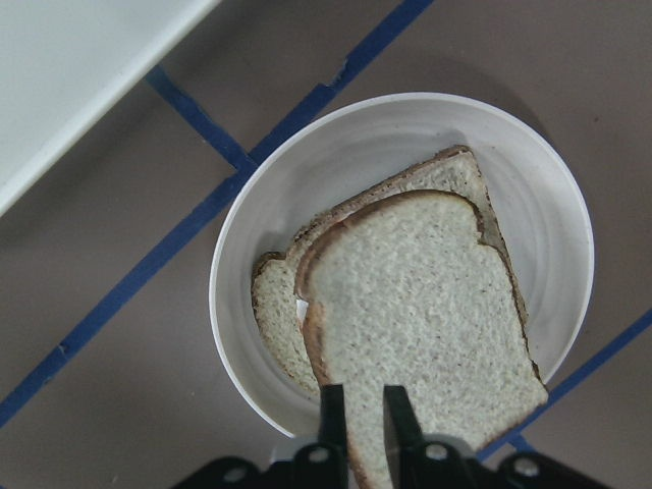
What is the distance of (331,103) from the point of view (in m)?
0.231

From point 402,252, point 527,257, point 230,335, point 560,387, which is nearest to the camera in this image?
point 402,252

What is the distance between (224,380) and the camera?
27.0 centimetres

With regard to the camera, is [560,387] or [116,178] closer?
[116,178]

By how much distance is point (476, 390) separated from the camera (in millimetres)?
241

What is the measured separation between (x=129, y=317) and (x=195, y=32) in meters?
0.148

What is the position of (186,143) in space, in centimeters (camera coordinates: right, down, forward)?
(-7.0, -4.8, 22.8)

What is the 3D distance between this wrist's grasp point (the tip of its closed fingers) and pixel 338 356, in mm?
63

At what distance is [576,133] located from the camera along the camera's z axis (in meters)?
0.252

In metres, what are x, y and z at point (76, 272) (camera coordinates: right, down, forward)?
(-0.130, 0.016, 0.240)

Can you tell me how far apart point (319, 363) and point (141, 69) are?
0.511ft

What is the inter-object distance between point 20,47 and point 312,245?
0.508ft

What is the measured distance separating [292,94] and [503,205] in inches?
4.86

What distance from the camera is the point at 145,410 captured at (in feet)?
0.881

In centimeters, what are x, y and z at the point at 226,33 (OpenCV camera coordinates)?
(-4.8, -9.6, 21.6)

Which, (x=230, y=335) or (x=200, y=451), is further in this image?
(x=200, y=451)

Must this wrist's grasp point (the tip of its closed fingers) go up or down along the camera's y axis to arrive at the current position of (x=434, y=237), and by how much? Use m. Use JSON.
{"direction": "up", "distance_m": 0.062}

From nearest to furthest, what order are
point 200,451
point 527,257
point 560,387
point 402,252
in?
point 402,252
point 527,257
point 200,451
point 560,387

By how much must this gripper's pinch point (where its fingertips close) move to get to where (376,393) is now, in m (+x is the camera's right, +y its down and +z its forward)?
(0.011, 0.015, 0.072)

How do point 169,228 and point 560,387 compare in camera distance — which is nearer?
point 169,228

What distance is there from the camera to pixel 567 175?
0.228m

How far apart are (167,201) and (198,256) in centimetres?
3.2

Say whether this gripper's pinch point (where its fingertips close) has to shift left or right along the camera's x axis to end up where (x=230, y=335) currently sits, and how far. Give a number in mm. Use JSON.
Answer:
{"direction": "left", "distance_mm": 62}

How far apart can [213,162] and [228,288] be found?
63 millimetres

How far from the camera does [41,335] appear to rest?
0.248 m

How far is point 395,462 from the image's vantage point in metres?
0.122

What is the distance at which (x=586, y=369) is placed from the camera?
0.301 m
